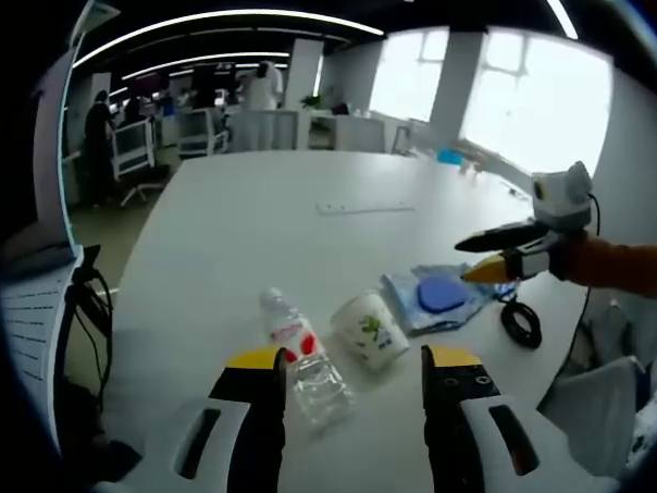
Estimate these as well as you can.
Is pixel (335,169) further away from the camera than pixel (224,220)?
yes
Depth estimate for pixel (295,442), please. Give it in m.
0.171 metres
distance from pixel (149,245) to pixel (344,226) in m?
0.436 metres
